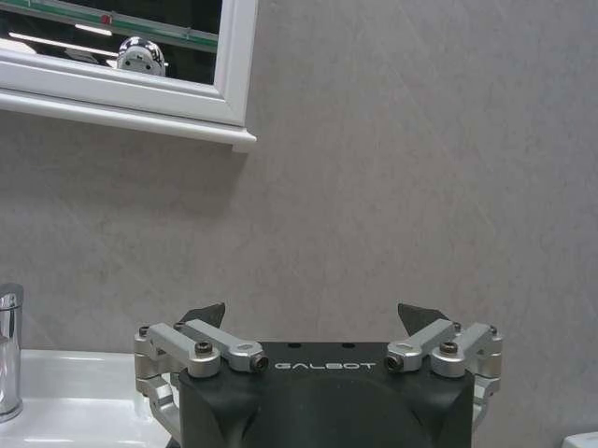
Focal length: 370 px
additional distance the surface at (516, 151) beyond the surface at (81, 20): 19.0 cm.
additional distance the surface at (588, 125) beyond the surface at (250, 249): 9.9 cm.
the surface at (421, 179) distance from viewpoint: 69.1 cm.
